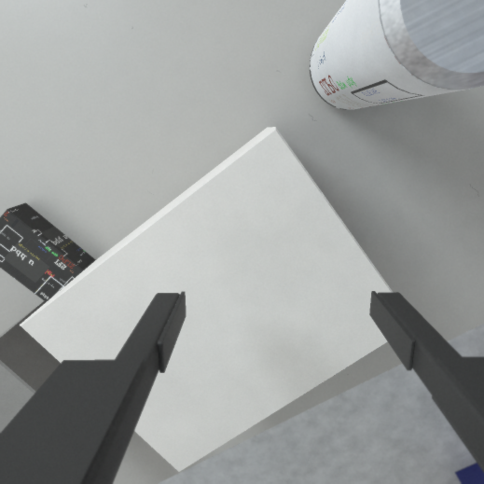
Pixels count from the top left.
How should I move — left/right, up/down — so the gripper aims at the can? Right 3.8 cm, then up 8.8 cm
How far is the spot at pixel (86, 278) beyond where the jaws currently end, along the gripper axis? 3.4 cm
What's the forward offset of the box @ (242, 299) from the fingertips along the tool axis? 3.4 cm
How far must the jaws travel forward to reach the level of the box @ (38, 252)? 10.5 cm
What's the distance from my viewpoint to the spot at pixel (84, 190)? 24.0 cm
